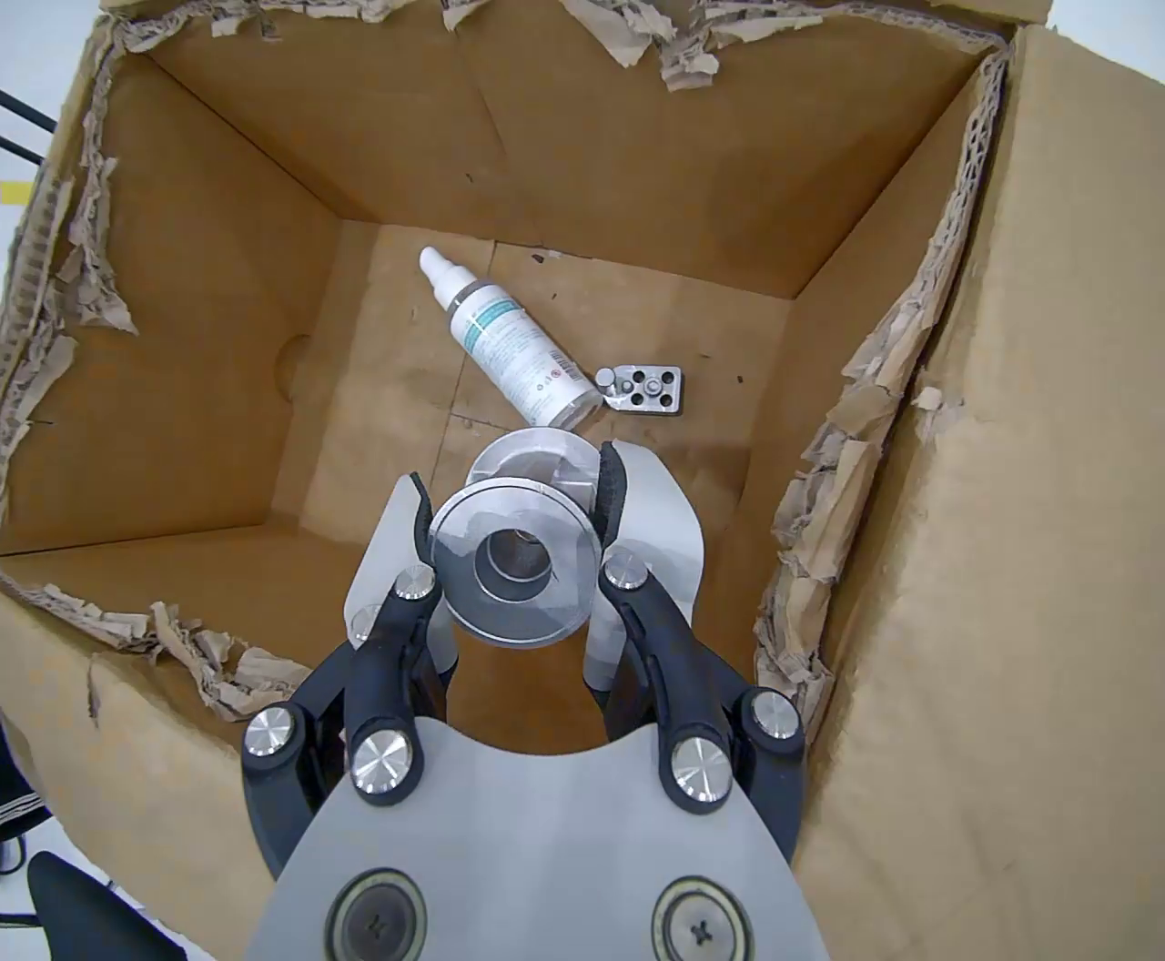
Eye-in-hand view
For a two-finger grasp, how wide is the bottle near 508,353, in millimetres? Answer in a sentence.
The real width of the bottle near 508,353 is roughly 39 mm.
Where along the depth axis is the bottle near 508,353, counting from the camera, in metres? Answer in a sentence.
Measured from the camera, the bottle near 508,353 is 0.232 m away.
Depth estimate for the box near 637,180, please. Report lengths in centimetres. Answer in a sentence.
Seen from the camera, the box near 637,180 lies at a depth of 17.5 cm.
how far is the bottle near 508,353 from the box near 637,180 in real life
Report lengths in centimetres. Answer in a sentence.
The segment joining the box near 637,180 and the bottle near 508,353 has a length of 10.1 cm.
